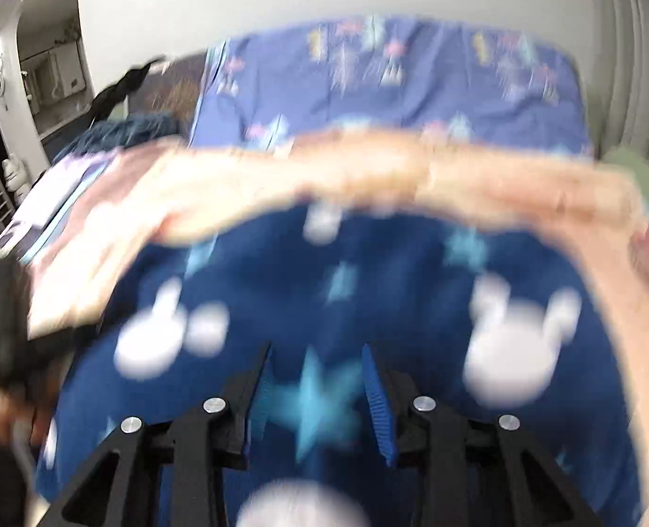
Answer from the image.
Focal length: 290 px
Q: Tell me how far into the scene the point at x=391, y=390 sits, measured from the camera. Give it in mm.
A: 79 millimeters
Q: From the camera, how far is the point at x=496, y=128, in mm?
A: 765 millimeters
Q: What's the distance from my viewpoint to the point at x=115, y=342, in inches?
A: 7.1 inches
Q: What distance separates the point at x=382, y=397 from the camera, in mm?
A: 78 millimeters
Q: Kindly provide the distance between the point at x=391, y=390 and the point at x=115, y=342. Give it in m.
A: 0.213 meters
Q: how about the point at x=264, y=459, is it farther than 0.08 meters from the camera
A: Yes
